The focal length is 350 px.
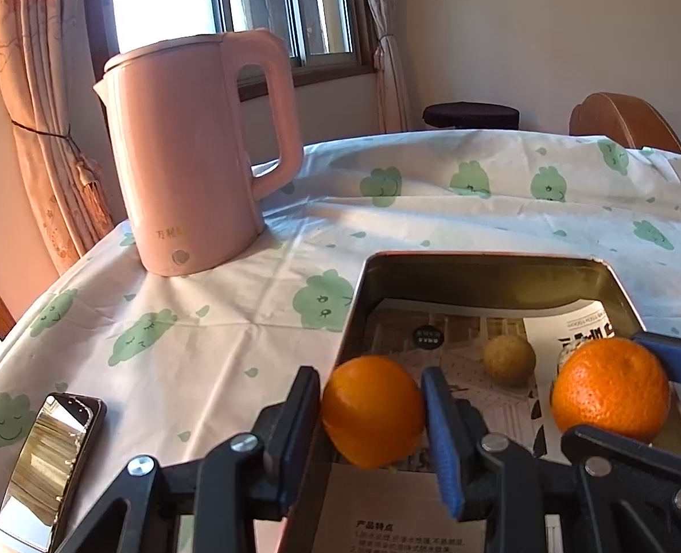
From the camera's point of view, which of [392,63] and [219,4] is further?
[392,63]

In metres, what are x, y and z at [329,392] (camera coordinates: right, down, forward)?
(-0.004, 0.035, 0.103)

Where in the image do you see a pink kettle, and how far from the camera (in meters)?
[201, 148], 0.274 meters

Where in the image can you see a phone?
(49, 474)

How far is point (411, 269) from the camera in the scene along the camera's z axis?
207mm

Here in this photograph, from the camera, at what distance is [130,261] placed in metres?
0.33

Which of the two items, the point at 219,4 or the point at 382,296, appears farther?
the point at 219,4

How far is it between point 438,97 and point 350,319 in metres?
2.56

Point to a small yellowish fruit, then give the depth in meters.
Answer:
[508,359], 0.153 meters

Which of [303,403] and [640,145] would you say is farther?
[640,145]

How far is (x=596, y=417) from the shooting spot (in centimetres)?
8.1

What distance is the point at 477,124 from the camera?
69.07 inches

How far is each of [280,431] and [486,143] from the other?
38.5 centimetres

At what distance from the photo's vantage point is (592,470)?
2.17 inches

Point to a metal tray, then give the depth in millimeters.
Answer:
(487, 263), 191 millimeters

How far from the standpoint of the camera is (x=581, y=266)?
0.17 m

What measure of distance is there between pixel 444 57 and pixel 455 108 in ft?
1.78

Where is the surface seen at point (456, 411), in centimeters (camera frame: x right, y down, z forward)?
(3.2, 3.7, 8.8)

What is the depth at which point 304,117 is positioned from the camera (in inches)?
61.56

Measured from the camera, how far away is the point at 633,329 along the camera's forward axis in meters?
0.13

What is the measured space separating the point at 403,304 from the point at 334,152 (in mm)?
237
